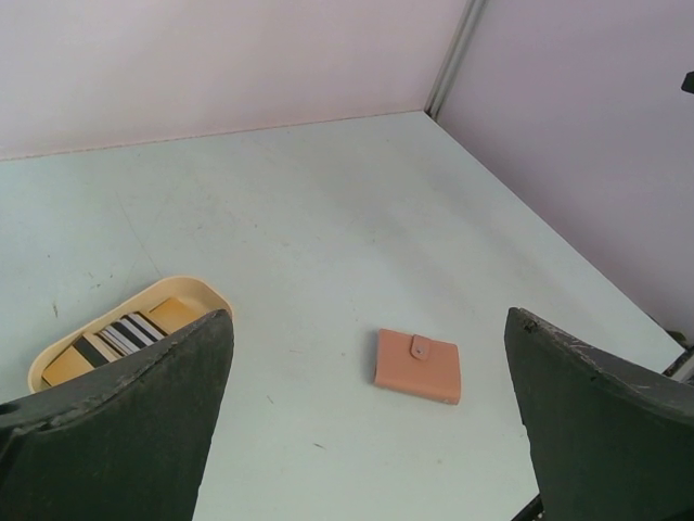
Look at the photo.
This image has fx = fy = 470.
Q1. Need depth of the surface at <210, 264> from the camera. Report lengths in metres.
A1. 0.608 metres

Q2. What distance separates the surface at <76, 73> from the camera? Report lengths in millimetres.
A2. 625 millimetres

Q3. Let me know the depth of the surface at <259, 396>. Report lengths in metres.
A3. 0.503 metres

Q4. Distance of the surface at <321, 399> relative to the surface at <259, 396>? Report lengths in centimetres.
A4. 6.7 centimetres

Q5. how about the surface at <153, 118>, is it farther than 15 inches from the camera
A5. yes

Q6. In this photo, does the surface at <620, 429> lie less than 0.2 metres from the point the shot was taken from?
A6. yes

